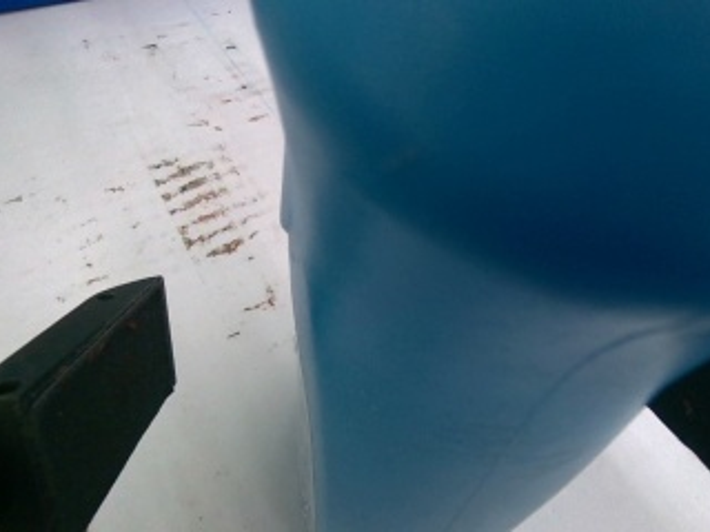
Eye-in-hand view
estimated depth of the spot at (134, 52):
0.31 metres
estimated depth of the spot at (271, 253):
0.22 metres
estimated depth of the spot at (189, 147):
0.26 metres
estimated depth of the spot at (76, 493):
0.06 metres
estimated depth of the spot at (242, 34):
0.33 metres
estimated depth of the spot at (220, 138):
0.26 metres
